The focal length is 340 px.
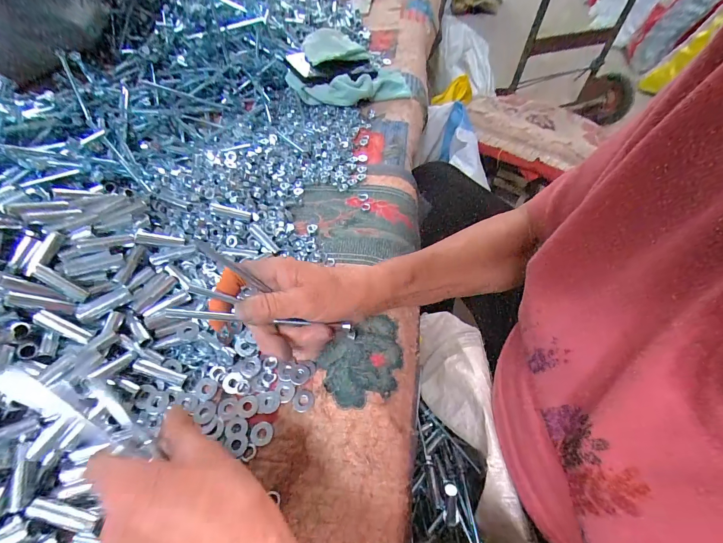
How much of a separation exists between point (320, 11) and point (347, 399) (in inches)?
33.54

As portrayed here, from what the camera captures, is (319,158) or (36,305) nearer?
(36,305)

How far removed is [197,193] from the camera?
389 mm

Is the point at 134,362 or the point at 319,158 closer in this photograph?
the point at 134,362

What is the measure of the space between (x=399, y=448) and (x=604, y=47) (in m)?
1.738

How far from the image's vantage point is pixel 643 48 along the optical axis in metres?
1.653

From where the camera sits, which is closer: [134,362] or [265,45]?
[134,362]

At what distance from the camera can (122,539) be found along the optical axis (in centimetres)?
17.5

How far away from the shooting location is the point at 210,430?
281 millimetres

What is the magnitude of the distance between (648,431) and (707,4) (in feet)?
7.754

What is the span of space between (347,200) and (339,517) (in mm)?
336

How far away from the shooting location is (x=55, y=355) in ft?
0.870

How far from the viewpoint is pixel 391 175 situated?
1.570 feet

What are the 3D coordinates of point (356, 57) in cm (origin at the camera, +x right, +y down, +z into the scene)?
(-0.8, -38.0, 60.2)

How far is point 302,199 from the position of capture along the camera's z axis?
0.448 m

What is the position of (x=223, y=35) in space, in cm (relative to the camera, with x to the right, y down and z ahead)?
(-23.1, -39.6, 56.8)

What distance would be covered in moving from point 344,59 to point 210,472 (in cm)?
61.1

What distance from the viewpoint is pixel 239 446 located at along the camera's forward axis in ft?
0.895

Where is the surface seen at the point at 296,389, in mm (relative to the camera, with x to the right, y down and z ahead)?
(-58, 105, 302)

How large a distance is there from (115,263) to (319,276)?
192 mm

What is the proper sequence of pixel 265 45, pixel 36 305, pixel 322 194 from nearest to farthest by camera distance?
pixel 36 305, pixel 322 194, pixel 265 45

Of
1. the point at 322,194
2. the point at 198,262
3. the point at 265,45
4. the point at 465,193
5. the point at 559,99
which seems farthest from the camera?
the point at 559,99

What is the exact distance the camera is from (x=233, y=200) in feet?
1.299
